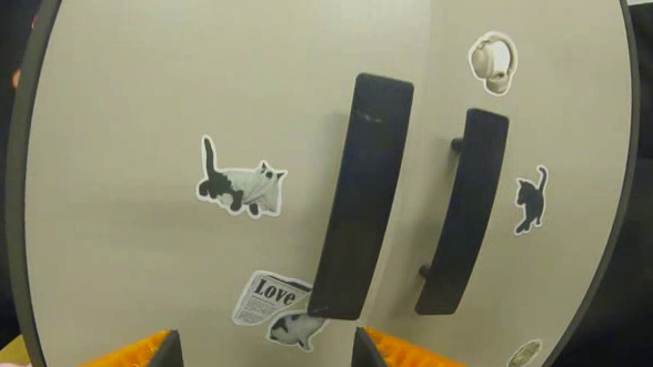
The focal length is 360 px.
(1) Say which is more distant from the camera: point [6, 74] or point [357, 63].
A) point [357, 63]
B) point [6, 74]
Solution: B
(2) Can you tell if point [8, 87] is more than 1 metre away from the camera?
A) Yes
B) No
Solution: B
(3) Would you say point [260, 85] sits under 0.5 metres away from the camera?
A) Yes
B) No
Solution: A
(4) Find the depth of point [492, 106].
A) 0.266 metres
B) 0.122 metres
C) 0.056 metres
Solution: A
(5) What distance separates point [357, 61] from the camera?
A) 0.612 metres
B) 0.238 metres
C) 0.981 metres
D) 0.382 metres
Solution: B
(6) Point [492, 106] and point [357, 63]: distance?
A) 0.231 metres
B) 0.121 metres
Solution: B
